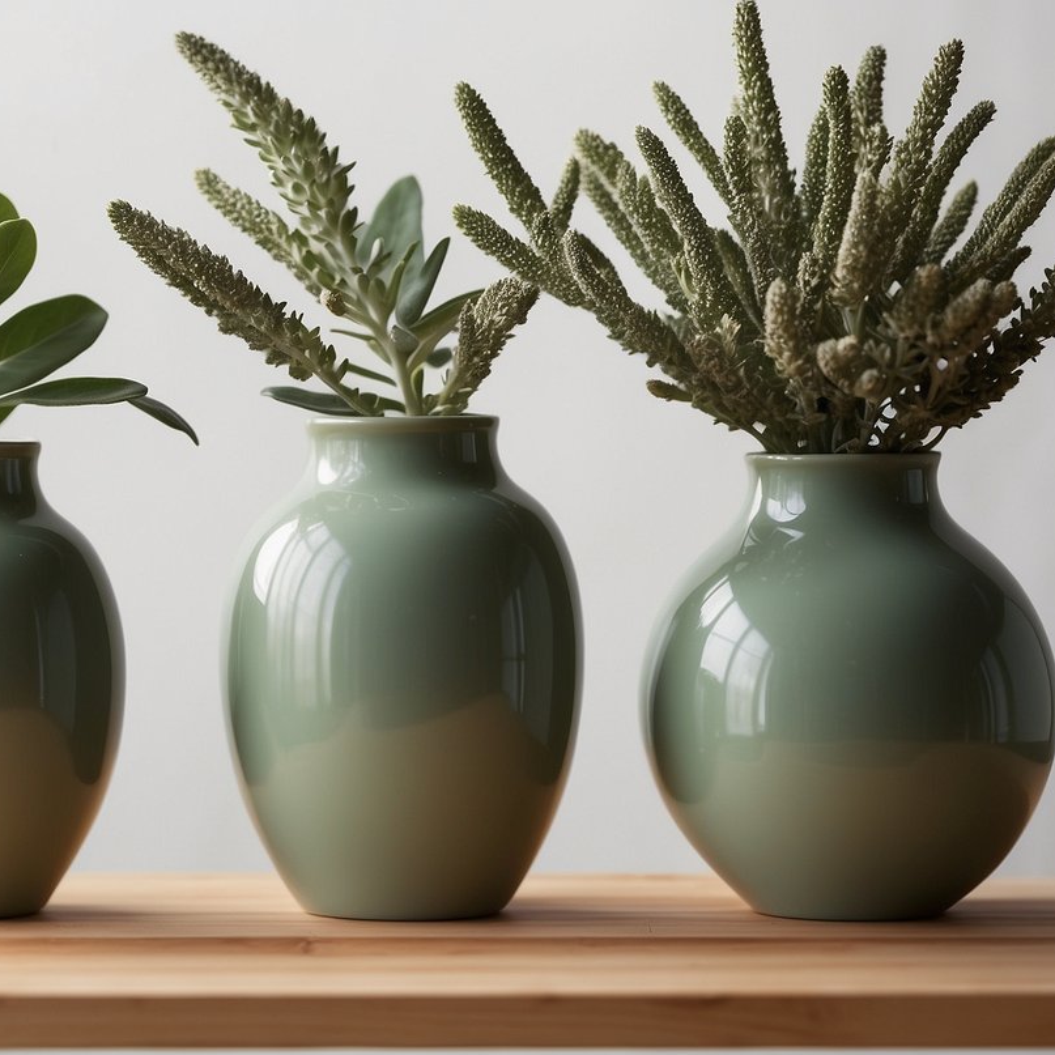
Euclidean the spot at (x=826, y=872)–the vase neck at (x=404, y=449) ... 23.5 centimeters
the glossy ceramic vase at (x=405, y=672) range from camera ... 101.6 centimeters
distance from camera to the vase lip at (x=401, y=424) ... 104.8 centimeters
